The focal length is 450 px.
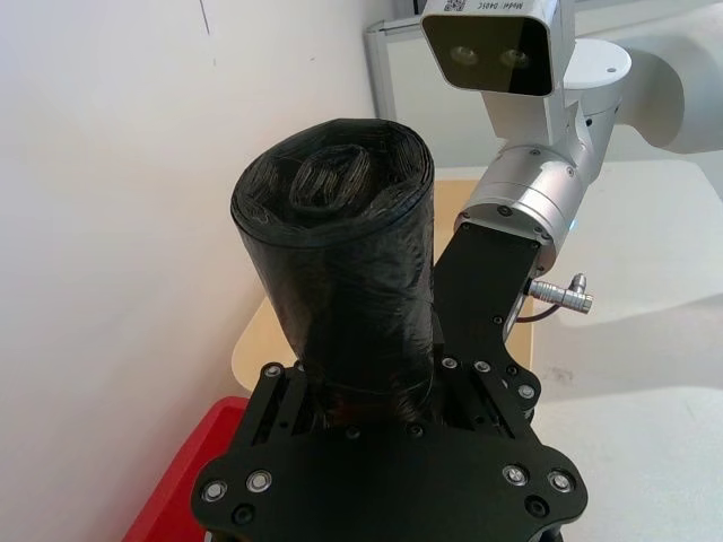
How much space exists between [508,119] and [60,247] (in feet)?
0.84

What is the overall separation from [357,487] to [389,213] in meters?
0.06

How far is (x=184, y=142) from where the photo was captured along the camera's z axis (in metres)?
0.35

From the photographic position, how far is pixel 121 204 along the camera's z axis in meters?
0.30

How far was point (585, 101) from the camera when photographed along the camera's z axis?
0.22 meters

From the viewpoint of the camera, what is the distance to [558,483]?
103 millimetres

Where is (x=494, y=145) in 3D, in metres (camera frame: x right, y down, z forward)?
(0.253, -0.241, 0.837)

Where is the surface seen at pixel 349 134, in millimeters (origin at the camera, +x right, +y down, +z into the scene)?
(-3, -33, 108)

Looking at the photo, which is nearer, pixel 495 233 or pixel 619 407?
pixel 495 233

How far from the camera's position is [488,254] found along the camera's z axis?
21.0cm

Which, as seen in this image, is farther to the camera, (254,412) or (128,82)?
(128,82)

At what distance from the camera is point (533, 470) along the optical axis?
104mm

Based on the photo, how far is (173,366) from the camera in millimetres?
359

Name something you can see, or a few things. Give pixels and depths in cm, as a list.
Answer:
- grey-framed panel (390, 68): 80.0 cm

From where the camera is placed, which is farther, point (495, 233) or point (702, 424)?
point (702, 424)

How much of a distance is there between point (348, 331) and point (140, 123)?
276 millimetres

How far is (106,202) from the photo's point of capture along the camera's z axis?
0.29 m

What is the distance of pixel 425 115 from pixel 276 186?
2.607 feet
